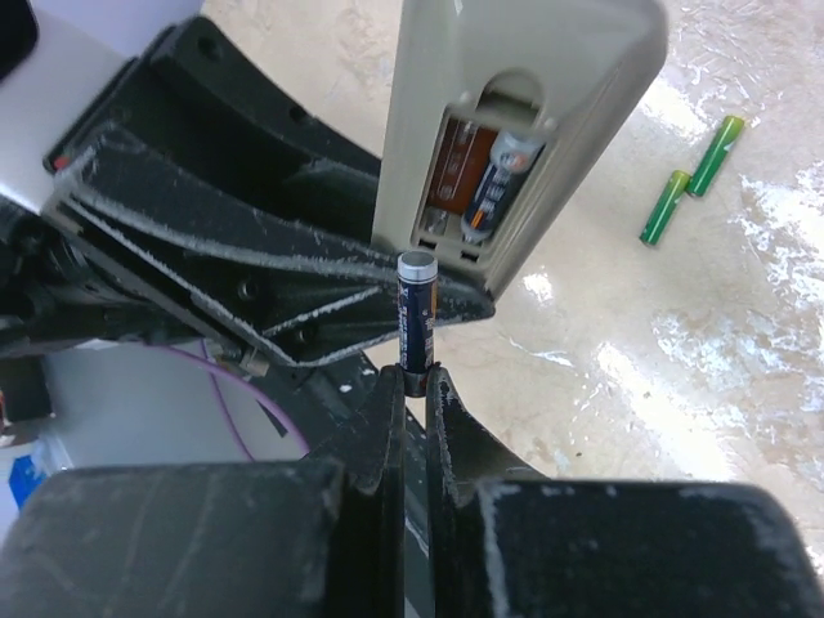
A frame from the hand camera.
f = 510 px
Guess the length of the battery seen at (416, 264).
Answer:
4.0cm.
